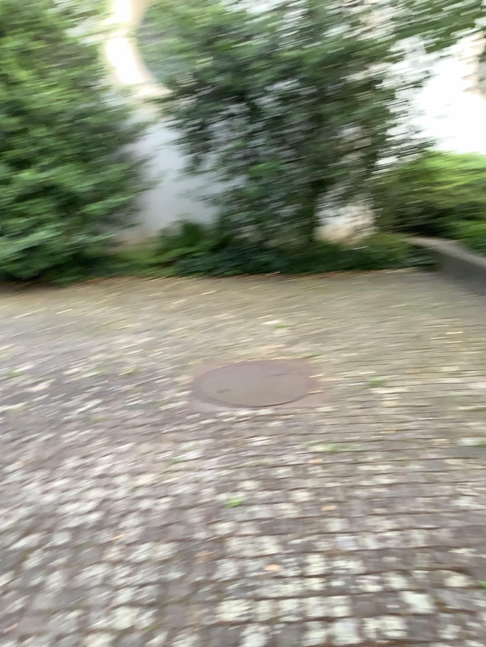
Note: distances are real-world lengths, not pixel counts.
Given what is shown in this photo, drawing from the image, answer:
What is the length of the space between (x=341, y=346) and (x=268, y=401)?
1.24 metres

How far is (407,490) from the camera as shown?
244 centimetres

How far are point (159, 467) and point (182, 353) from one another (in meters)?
1.77

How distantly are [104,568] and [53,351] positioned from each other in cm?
287

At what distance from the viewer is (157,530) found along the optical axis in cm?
225

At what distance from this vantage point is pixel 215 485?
2.56m

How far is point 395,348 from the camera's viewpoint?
4.33 metres

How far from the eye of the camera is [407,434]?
115 inches

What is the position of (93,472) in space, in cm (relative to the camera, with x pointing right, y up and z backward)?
(-75, -76, -270)

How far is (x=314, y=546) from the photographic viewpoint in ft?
6.96

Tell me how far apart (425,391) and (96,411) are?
210 centimetres

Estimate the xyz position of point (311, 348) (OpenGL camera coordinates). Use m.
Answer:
(0.55, -0.22, -4.44)

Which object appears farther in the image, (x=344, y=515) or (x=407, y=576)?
(x=344, y=515)

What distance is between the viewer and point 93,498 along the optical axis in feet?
8.18

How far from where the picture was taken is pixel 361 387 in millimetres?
3629

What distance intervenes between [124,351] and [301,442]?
213 centimetres

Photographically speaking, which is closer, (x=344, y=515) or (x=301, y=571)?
(x=301, y=571)

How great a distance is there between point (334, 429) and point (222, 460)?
27.0 inches

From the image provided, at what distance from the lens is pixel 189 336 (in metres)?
4.90

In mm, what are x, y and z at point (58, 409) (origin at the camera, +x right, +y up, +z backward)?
(-1195, -566, -3469)
